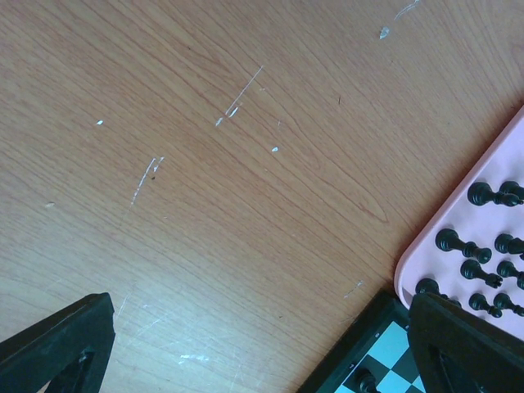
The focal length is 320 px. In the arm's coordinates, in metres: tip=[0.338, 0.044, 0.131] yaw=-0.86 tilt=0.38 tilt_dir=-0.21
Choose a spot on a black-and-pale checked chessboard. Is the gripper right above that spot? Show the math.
Black-and-pale checked chessboard: pixel (373, 344)
Where the gripper would land: (206, 216)
Offset right in the image ≈ 0.124 m
Offset up in the image ≈ -0.109 m
Image right, in the arm's axes = (cos(yaw), sin(yaw)) = (cos(-0.86), sin(-0.86)) = (0.652, -0.758)
Image up, in the arm's axes = (-sin(yaw), cos(yaw)) = (0.758, 0.652)
Move = offset right × image right + offset up × image up = 0.124 × (0.652, -0.758) + (-0.109) × (0.758, 0.652) = (-0.002, -0.165) m
Target = tip + move = (0.338, 0.044) + (-0.002, -0.165) = (0.336, -0.121) m
Length of the move = √((-0.002)² + (-0.165)²) = 0.165 m
Lined up (within 0.02 m)? 0.165 ≥ 0.02, so no
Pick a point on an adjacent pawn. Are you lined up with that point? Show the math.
Adjacent pawn: pixel (446, 239)
Where the gripper would land: (206, 216)
Offset right in the image ≈ 0.186 m
Offset up in the image ≈ -0.029 m
Image right, in the arm's axes = (cos(yaw), sin(yaw)) = (cos(-0.86), sin(-0.86)) = (0.652, -0.758)
Image up, in the arm's axes = (-sin(yaw), cos(yaw)) = (0.758, 0.652)
Move = offset right × image right + offset up × image up = 0.186 × (0.652, -0.758) + (-0.029) × (0.758, 0.652) = (0.099, -0.160) m
Target = tip + move = (0.338, 0.044) + (0.099, -0.160) = (0.437, -0.116) m
Length of the move = √(0.099² + (-0.160)²) = 0.188 m
Lined up (within 0.02 m)? 0.188 ≥ 0.02, so no
